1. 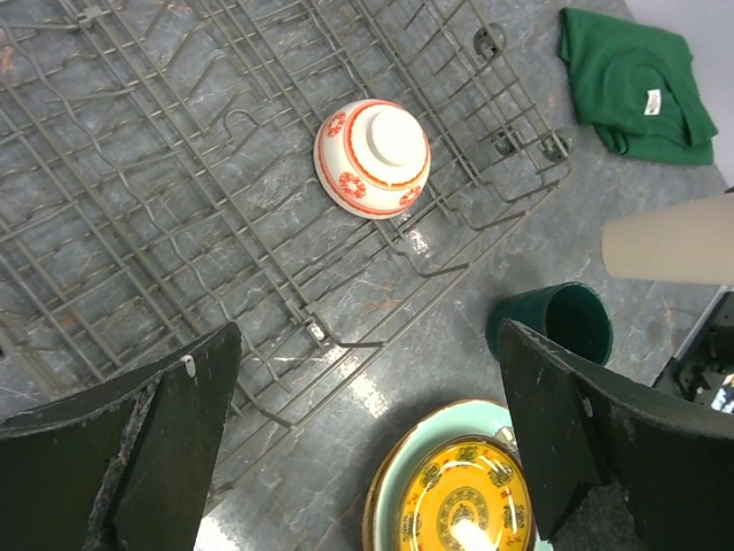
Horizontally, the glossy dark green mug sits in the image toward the right.
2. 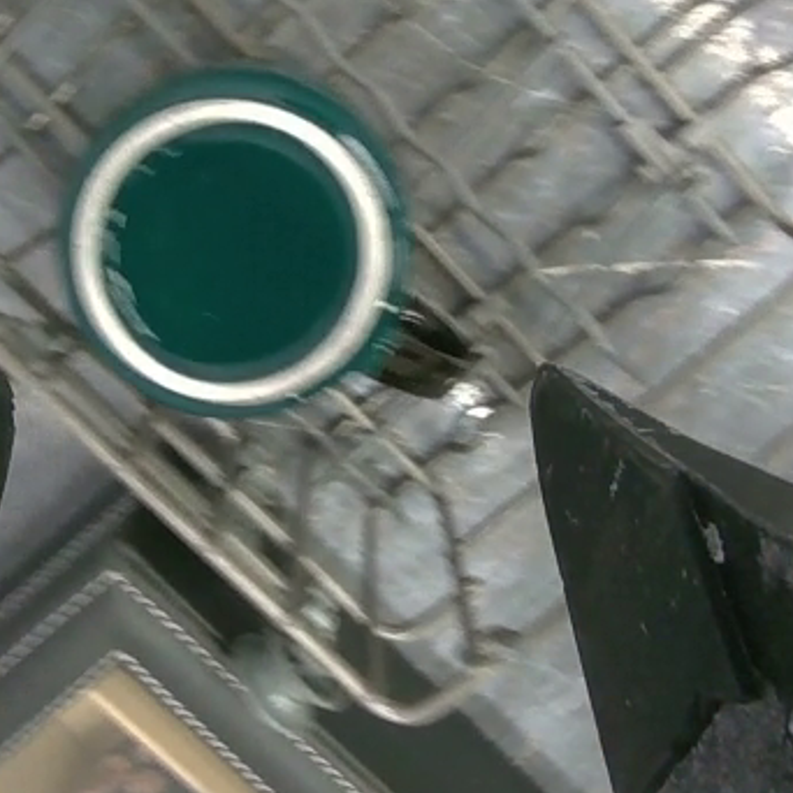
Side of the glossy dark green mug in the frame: left.
